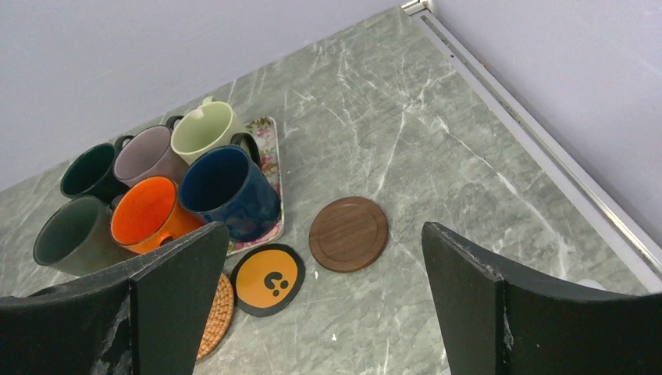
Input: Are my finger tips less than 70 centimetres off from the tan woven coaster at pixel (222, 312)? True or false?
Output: True
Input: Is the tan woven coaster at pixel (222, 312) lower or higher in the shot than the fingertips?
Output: Lower
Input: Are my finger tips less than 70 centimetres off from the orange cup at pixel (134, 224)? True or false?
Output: True
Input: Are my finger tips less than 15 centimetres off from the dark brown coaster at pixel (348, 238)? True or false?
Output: False
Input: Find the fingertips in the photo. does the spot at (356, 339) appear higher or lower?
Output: Lower
